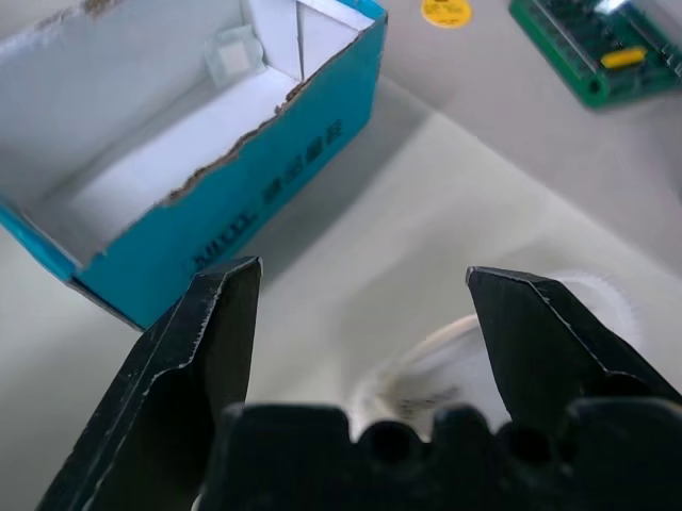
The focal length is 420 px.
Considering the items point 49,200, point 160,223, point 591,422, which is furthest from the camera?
point 49,200

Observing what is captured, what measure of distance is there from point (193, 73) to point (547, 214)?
0.825ft

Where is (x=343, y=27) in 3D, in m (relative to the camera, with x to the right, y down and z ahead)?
(0.005, -0.131, 0.239)

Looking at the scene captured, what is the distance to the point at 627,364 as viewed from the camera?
0.201 ft

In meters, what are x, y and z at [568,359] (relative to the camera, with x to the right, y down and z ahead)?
(0.037, 0.017, 0.067)

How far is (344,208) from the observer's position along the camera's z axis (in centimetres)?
25.6

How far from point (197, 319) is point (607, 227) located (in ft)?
0.873

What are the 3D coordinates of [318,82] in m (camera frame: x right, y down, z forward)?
(-0.008, -0.081, 0.198)

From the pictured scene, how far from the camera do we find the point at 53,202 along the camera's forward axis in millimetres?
251

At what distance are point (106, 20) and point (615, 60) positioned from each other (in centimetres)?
33.5

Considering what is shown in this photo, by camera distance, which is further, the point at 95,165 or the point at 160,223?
the point at 95,165

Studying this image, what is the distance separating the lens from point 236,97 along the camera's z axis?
28.9 cm

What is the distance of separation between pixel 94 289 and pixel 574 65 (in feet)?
1.110

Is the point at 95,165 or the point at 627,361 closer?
the point at 627,361

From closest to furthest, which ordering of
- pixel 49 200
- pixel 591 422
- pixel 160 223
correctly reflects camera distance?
pixel 591 422
pixel 160 223
pixel 49 200

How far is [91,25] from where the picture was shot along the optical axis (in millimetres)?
226

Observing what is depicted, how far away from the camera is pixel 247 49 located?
0.294 meters

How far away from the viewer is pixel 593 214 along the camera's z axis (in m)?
0.258

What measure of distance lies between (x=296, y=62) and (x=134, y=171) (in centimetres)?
12.9

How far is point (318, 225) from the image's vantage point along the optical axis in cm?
25.0

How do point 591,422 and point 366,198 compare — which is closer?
point 591,422

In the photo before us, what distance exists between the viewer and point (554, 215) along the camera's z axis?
258 millimetres

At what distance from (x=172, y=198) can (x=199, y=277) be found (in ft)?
0.342
